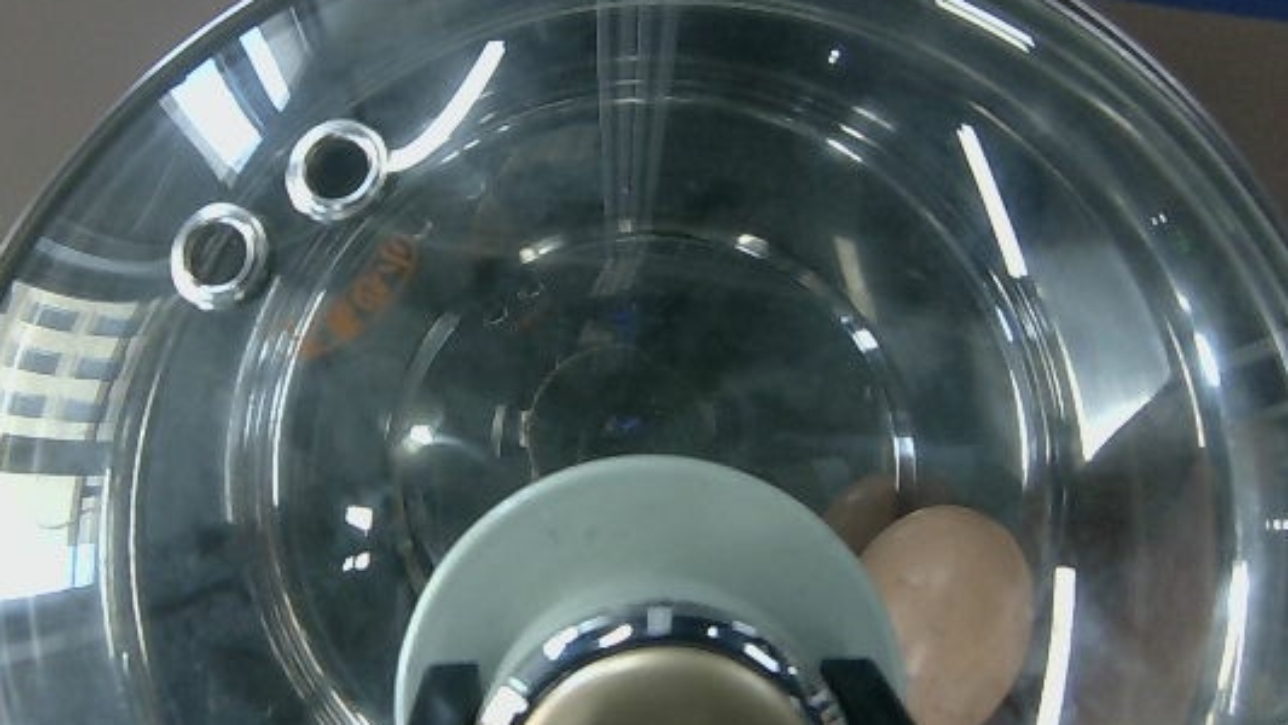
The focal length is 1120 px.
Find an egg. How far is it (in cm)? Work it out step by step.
Position in the image: (948, 566)
Opposite edges: (927, 507), (992, 715)
Span in the image = √((992 − 927)² + (715 − 507)²) = 218 px
Real span ≈ 4.7 cm
Depth = focal length × real span / span in the image = 1120 × 4.7 / 218 = 24.1 cm
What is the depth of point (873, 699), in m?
0.134
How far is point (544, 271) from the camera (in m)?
0.258
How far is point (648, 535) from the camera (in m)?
0.154
